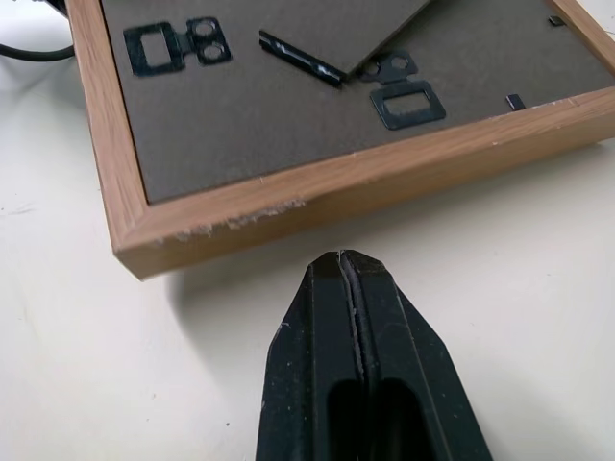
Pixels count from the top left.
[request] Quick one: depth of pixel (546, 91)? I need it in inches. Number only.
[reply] 5.2
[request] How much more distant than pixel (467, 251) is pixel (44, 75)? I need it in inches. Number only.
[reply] 1.8
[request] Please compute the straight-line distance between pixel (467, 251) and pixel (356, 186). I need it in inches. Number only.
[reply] 2.0
